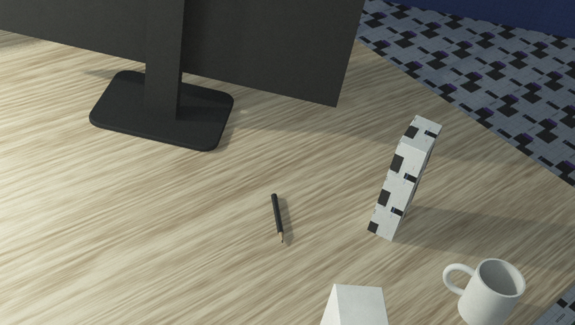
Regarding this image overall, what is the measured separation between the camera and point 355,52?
1416mm

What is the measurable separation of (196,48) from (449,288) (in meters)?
0.533

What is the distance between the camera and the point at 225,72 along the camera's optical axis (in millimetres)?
1077

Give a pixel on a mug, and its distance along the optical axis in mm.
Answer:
[483,298], 876 mm

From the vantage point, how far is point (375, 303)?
31.43 inches

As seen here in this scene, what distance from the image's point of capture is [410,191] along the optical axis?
3.079ft

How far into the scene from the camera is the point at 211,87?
123.0 centimetres

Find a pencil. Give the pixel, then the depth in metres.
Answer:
[277,216], 0.994 metres

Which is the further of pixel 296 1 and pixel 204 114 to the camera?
pixel 204 114

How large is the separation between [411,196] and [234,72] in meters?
0.347

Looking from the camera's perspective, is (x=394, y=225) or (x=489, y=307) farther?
(x=394, y=225)

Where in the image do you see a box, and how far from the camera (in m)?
[404,177], 0.930 m

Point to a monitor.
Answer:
(199, 45)

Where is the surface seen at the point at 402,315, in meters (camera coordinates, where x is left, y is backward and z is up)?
(-0.157, -0.905, -0.209)

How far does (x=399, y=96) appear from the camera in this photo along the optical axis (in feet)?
4.317

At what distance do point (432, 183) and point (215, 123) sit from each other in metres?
0.384

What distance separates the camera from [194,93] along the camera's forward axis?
1190 mm

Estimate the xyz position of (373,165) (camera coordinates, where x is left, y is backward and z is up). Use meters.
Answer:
(-0.147, -1.138, -0.005)

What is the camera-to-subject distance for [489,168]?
1189mm

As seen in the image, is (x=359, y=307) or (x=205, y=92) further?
(x=205, y=92)

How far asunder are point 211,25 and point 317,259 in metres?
0.395
